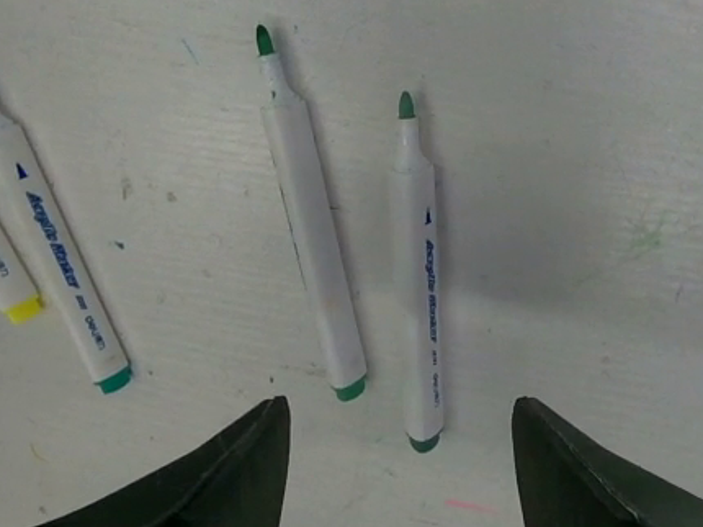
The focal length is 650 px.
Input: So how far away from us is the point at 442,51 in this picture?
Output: Around 17 cm.
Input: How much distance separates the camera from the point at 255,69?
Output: Its depth is about 18 cm.
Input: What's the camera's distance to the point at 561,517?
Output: It's roughly 10 cm from the lens.
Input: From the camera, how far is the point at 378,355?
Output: Looks like 21 cm.
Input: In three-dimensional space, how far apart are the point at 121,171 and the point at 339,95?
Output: Just about 7 cm.
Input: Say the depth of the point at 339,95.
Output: Maybe 18 cm.
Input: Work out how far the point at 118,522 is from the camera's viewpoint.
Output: It's 8 cm away.
